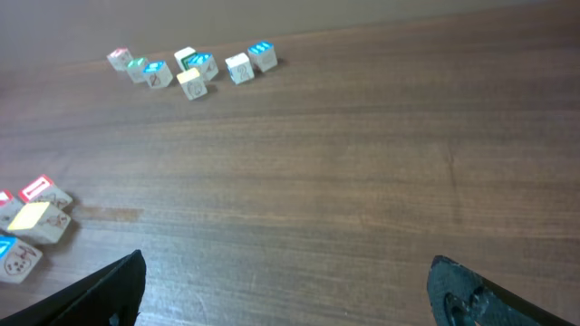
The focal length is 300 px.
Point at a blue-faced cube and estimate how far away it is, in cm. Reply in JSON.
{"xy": [158, 75], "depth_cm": 46.0}
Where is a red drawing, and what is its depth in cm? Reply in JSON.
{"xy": [19, 262], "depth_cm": 26.2}
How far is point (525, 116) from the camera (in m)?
0.282
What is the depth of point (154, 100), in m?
0.448
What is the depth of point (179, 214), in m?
0.282
